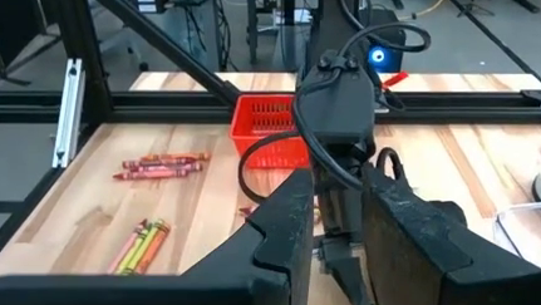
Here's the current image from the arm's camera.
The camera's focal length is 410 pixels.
Ranking the point at [540, 241] and the point at [311, 75] by distance from the camera, which comes out farther? Tell me briefly.
The point at [540, 241] lies farther out.
Which lies at the greater depth: the point at [198, 34] or the point at [54, 49]? Tell me briefly.
It would be the point at [54, 49].
Is the point at [89, 155] less than 40 centimetres out from the lens?
No
The point at [471, 30] or the point at [358, 122]: which one is farther away from the camera? Tell me briefly.
Probably the point at [471, 30].
